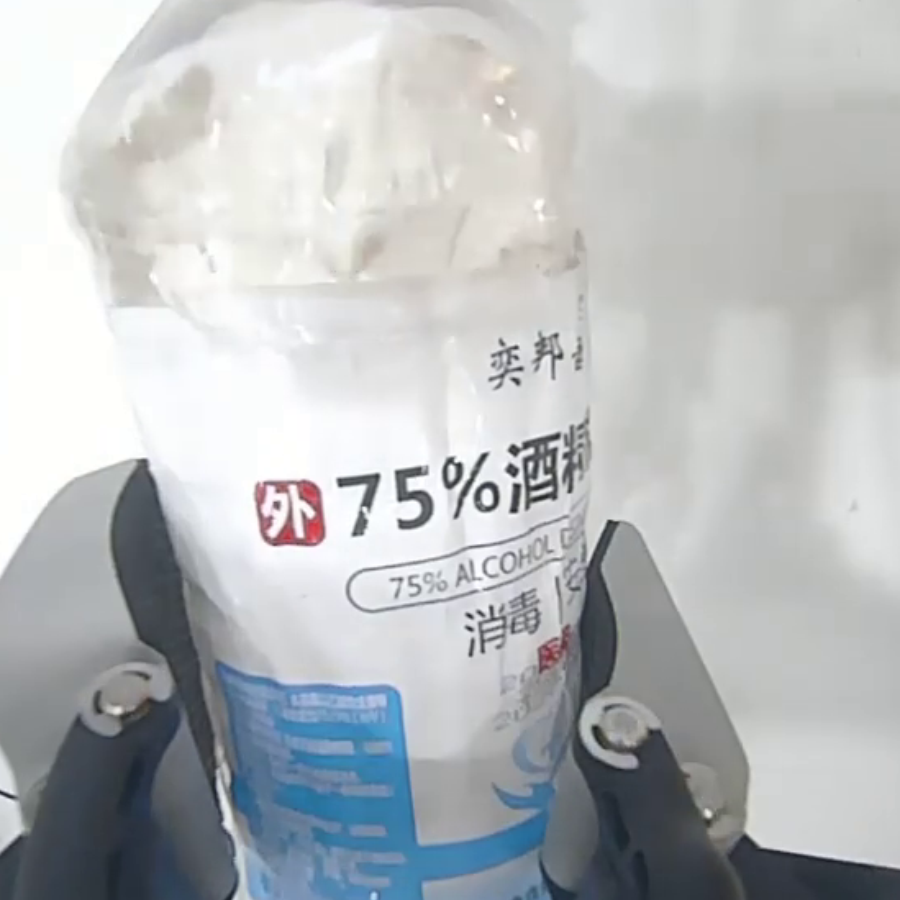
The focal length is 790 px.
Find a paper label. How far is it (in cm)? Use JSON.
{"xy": [374, 499], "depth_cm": 8.9}
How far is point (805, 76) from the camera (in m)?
0.147
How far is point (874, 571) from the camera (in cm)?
18.9
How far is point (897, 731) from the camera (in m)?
0.207
